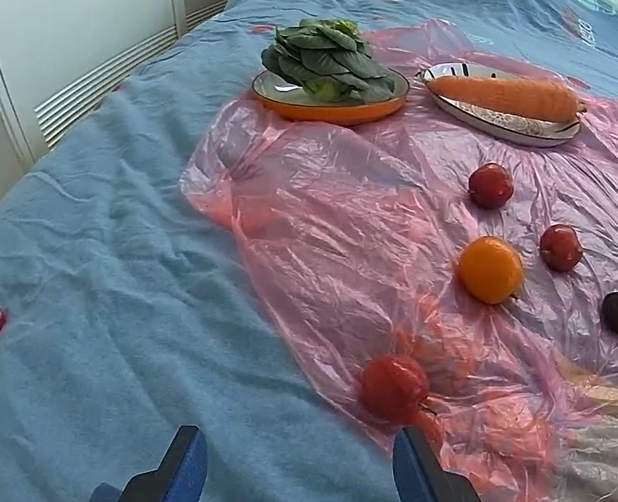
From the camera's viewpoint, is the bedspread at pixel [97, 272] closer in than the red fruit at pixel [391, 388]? no
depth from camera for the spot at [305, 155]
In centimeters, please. roughly 34.6 centimeters
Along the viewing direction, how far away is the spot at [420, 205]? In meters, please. roughly 0.290 meters
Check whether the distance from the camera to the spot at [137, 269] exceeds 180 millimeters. yes
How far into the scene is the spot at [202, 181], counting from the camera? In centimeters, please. roughly 32.8 centimeters
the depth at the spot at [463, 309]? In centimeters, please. roughly 24.1 centimeters
